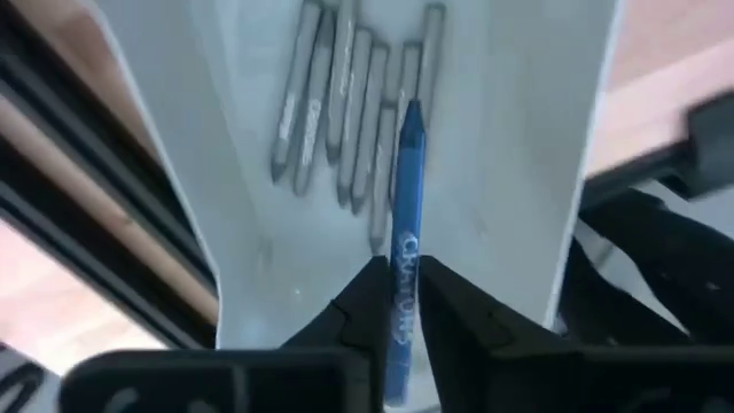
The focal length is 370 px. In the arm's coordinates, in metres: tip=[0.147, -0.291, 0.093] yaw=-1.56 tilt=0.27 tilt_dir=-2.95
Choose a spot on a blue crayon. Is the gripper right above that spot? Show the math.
Blue crayon: pixel (408, 218)
Going straight down, the gripper lands at: (380, 135)
Error right in the image ≈ 0.000 m
Error up in the image ≈ 0.022 m, ignoring height (the point only appears below the landing spot because of the viewpoint)
Image right, in the arm's axes = (cos(yaw), sin(yaw)) = (cos(-1.56), sin(-1.56)) = (0.011, -1.000)
Image up, in the arm's axes = (-sin(yaw), cos(yaw)) = (1.000, 0.011)
Move = error right × image right + error up × image up = 0.000 × (0.011, -1.000) + 0.022 × (1.000, 0.011) = (0.022, 0.000) m
Goal = tip + move = (0.147, -0.291) + (0.022, 0.000) = (0.169, -0.291) m
Length of the move = √(0.022² + 0.000²) = 0.022 m
Lined up (within 0.02 m)? 0.022 ≥ 0.02, so no
